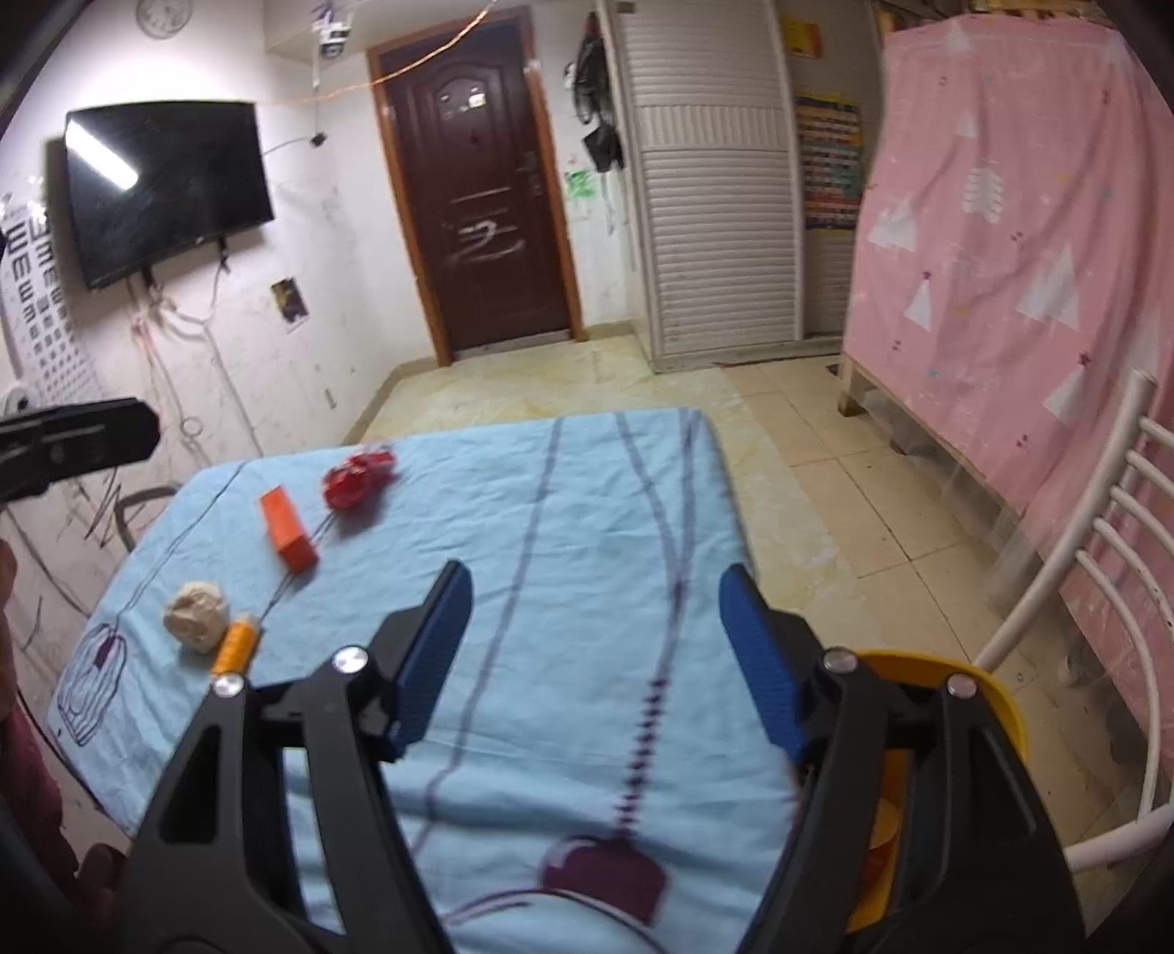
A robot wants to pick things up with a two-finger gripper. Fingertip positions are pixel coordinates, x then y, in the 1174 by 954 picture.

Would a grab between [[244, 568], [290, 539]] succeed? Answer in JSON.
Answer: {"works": false, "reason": "finger_hits_object"}

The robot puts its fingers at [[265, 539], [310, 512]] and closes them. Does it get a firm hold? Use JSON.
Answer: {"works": true}

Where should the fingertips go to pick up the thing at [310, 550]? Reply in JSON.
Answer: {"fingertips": [[267, 547], [313, 514]]}

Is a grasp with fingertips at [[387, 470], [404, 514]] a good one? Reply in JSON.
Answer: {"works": false, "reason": "finger_hits_object"}

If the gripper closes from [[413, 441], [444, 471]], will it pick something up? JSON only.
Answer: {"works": false, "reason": "misses"}

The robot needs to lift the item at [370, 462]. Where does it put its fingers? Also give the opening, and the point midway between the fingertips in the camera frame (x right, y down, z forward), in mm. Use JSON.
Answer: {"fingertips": [[339, 526], [397, 450]], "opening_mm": 88, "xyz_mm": [-165, 16, 303]}

